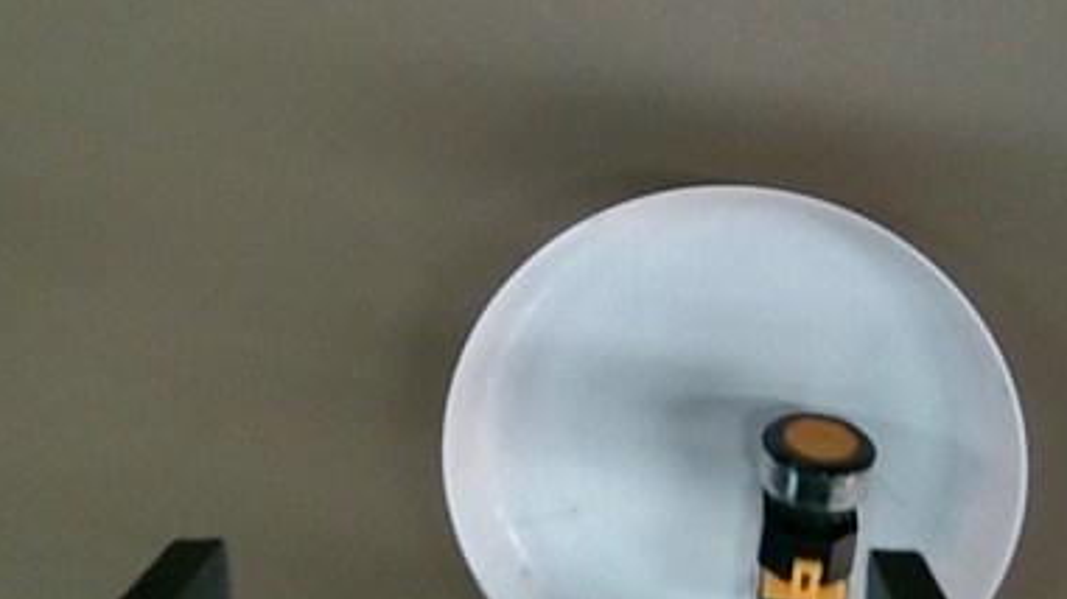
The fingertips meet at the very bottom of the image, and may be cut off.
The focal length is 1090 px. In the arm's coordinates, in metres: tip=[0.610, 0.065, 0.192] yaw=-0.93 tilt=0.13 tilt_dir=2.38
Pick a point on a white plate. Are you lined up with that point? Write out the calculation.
White plate: at (631, 359)
Spot straight below the gripper: (663, 285)
Offset right in the image ≈ -0.011 m
Offset up in the image ≈ -0.026 m
Image right, in the arm's axes = (cos(yaw), sin(yaw)) = (cos(-0.93), sin(-0.93)) = (0.598, -0.802)
Image up, in the arm's axes = (-sin(yaw), cos(yaw)) = (0.802, 0.598)
Move = offset right × image right + offset up × image up = -0.011 × (0.598, -0.802) + (-0.026) × (0.802, 0.598) = (-0.027, -0.007) m
New position = tip + move = (0.610, 0.065) + (-0.027, -0.007) = (0.583, 0.058) m
Length of the move = √((-0.027)² + (-0.007)²) = 0.028 m
Lined up (within 0.02 m)? 0.028 ≥ 0.02, so no
